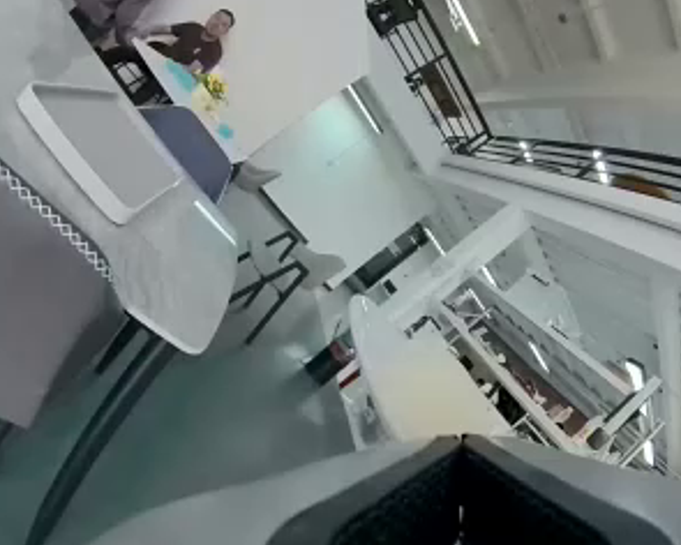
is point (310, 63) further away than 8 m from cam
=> No
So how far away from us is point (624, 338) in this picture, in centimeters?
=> 290.1 cm
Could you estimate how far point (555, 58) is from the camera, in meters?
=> 5.065 m
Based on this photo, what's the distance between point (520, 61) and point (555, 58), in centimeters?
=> 79.6 cm
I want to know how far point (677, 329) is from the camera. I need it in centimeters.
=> 195.7 cm
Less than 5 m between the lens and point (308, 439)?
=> Yes
